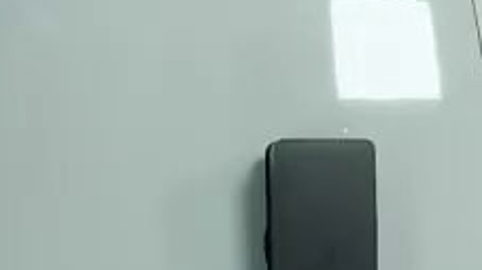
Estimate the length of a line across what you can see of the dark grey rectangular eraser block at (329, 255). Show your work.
Physical size ~ 4.7 cm
Opposite edges: (267, 257), (376, 255)
Size in pixels = sqrt((376 - 267)**2 + (257 - 255)**2) = 109 px
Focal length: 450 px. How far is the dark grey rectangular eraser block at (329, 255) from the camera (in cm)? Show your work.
Distance from the camera = focal length * physical size / size in pixels = 450 * 4.7 / 109 = 19.4 cm
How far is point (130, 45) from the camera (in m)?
0.23
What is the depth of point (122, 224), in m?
0.22
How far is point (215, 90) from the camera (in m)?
0.24
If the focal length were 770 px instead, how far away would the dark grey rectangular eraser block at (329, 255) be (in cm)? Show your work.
Distance from the camera = focal length * physical size / size in pixels = 770 * 4.7 / 109 = 33.2 cm
